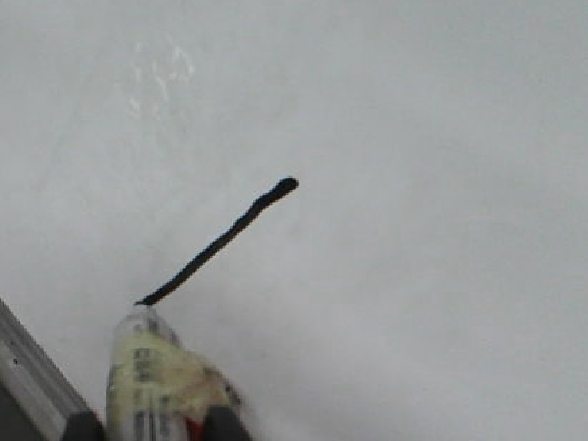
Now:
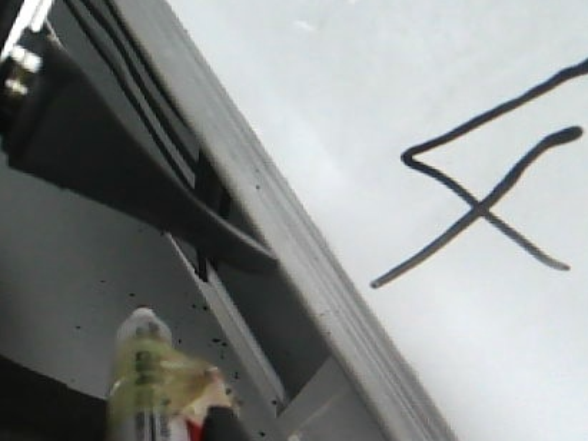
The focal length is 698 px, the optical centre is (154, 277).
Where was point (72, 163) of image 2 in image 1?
moved
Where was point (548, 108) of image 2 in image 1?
[257, 238]
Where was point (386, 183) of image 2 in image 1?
hidden
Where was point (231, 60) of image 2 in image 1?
out of view
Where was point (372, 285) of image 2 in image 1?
out of view
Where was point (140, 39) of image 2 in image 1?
out of view
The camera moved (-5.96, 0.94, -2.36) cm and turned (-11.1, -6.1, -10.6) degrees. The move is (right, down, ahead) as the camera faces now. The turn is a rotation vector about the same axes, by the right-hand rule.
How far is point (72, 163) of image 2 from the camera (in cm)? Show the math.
In image 1: it moved, so can't triangulate
Depth by eye ≈ 13.2 cm
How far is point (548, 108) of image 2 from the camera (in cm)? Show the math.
In image 1: (257, 238)
Lens distortion: small
Without the rotation = (257, 238) rotated by (11.1, 6.1, 10.6) degrees = (357, 125)
Parallax in x = 357 − 548 = -191 px
Pixels from centre = 357 − 154 = 203 px
Depth = (focal length × move right − pixels from centre × move ahead) / parallax = (698 × (-5.96) − 203 × (-2.36)) / (-191) = (-4160.08 − (-479.08)) / (-191) = -3681 / (-191) = 19.3 cm
